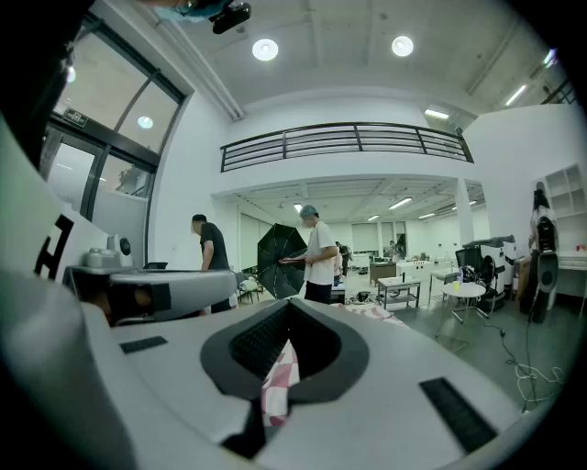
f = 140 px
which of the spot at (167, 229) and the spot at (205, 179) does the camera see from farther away the spot at (205, 179)
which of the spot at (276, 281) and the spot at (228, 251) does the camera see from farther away the spot at (228, 251)
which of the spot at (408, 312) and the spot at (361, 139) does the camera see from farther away the spot at (361, 139)
